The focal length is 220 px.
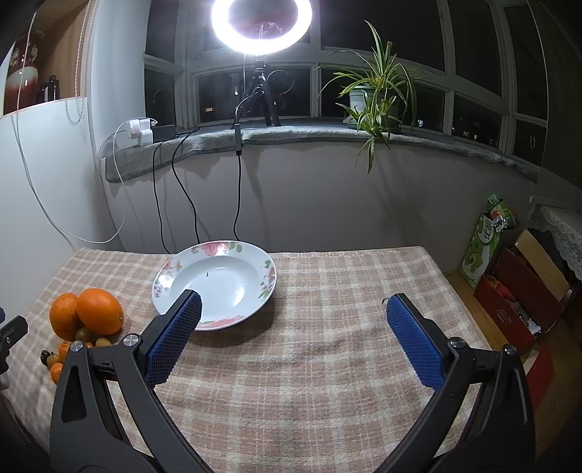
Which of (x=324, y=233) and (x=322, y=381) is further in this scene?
(x=324, y=233)

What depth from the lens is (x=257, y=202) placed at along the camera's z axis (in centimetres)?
52.7

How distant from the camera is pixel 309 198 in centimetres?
52.5

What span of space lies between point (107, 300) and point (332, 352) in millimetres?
289

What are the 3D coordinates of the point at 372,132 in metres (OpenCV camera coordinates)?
(0.145, -0.177, 0.362)

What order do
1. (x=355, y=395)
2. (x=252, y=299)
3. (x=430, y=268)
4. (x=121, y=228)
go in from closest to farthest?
1. (x=355, y=395)
2. (x=252, y=299)
3. (x=430, y=268)
4. (x=121, y=228)

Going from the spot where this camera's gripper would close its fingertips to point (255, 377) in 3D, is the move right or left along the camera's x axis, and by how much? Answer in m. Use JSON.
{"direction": "left", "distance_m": 0.040}

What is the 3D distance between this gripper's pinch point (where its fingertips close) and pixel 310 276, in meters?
0.210

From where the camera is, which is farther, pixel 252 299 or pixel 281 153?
pixel 281 153

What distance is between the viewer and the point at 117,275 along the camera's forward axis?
31.3cm

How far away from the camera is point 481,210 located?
0.542 m

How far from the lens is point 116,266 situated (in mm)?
336

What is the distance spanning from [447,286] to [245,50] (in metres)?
0.671

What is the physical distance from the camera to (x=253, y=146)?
0.460 metres

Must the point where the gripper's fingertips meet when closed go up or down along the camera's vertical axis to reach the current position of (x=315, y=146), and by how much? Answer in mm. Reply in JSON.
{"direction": "up", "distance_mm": 219}

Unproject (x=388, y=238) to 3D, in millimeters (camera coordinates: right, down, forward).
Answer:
(268, 25, 586)

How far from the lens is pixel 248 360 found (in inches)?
8.31

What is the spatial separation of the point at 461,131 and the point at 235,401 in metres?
1.747

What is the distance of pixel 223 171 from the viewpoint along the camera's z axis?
485mm

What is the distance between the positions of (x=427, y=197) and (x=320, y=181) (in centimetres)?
30.4

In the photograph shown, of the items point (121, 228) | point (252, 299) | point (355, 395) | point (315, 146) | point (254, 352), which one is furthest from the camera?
point (121, 228)

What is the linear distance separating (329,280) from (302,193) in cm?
25.2

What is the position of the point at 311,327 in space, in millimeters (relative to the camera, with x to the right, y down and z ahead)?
(22, 118, 252)

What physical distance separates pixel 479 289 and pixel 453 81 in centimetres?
129.1

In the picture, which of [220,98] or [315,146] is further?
[220,98]

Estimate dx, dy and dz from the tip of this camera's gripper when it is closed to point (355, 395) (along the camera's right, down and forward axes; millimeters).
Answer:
(61, 126, 40)

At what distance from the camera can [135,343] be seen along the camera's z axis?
58 mm
